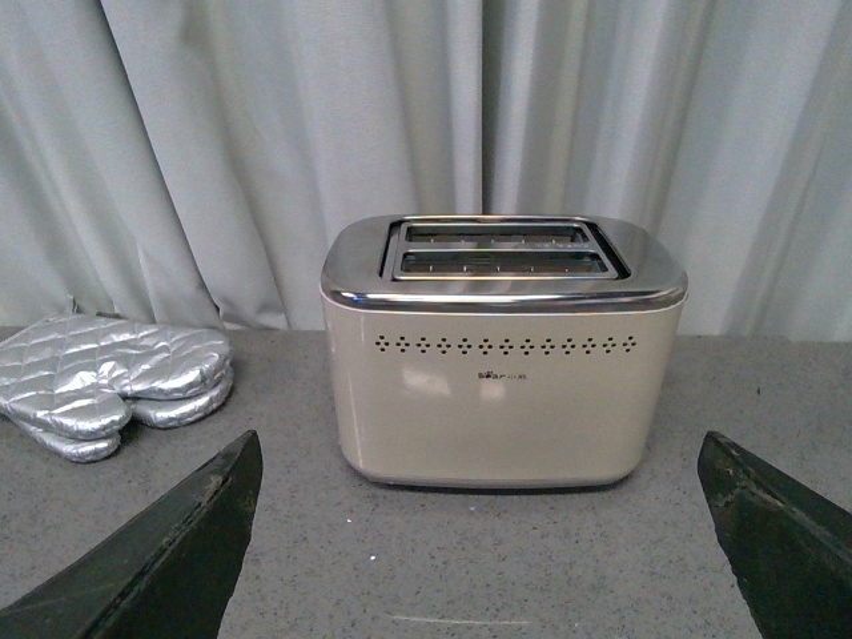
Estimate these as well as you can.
Operator: What's the forward offset of the toaster at column 501, row 342 from the fingertips along the tool axis? No need to be exact. Write numbers in words.
Robot: Twenty-one centimetres.
Operator: lateral delta fingertips to the toaster at column 501, row 342
No need to be exact. Write numbers in words.
Robot: Right four centimetres.
